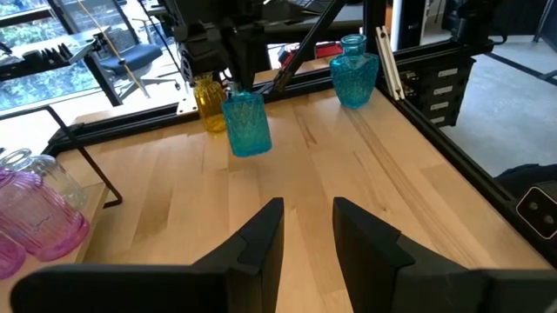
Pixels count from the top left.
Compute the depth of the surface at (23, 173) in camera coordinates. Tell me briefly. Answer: About 305 millimeters.
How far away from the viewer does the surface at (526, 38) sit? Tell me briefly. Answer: Approximately 2348 millimeters.
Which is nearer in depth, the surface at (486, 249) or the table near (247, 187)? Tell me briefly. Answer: The surface at (486, 249) is closer.
